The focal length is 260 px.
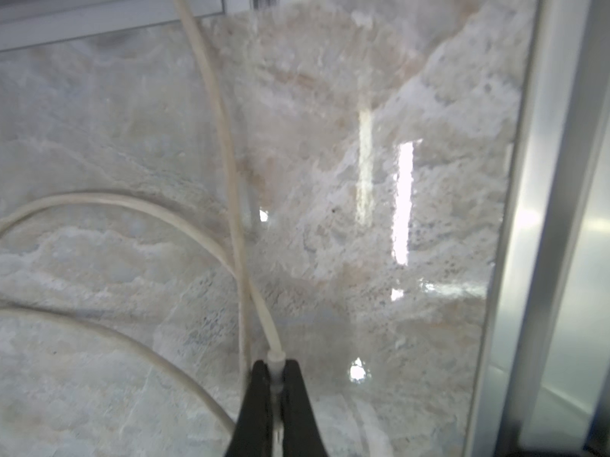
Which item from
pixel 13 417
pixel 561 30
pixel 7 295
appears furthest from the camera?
pixel 13 417

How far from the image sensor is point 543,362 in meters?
0.10

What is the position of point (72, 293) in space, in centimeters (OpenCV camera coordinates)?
(-10.2, 2.6, 10.2)

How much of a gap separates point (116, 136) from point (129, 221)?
0.03 m

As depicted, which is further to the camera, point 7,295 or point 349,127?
point 7,295

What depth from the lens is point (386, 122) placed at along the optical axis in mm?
81

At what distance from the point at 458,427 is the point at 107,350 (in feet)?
0.51

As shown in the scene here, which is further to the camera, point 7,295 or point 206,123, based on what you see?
point 7,295

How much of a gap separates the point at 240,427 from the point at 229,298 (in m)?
0.04

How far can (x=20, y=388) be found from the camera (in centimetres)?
12.0

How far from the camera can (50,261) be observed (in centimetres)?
9.8

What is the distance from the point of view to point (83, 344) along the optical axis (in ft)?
0.36

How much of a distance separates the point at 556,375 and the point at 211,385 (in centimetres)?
13.5

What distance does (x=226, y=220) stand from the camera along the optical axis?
0.09m

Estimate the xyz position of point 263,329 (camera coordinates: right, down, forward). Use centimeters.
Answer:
(-1.6, 3.5, 9.4)

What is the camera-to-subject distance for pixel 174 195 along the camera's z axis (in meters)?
0.09

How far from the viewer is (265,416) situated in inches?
2.70

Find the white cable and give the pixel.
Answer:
(231,167)
